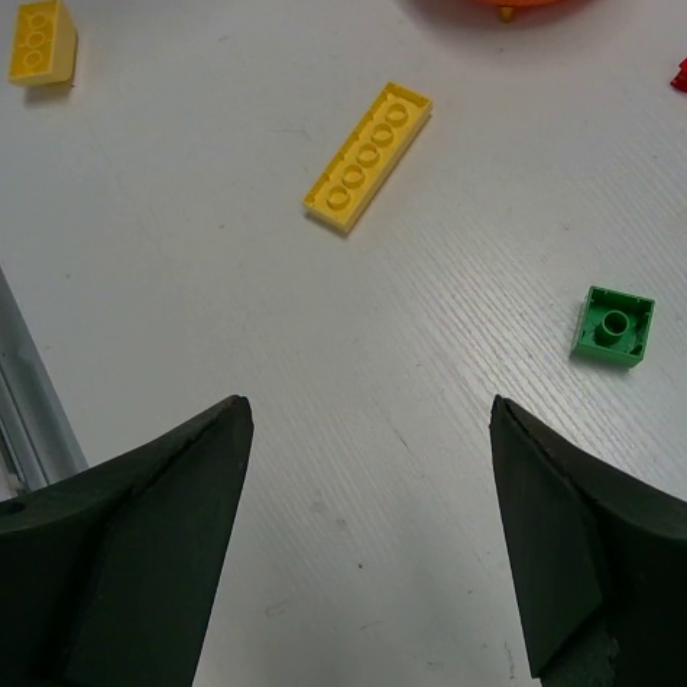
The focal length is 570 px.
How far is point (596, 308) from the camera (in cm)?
29.1
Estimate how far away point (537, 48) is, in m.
0.353
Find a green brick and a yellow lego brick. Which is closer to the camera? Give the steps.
Green brick: pixel (613, 329), depth ≈ 29.1 cm
Yellow lego brick: pixel (395, 119), depth ≈ 33.9 cm
Depths: 29.1 < 33.9
Closer to the camera: green brick
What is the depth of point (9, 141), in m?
0.388
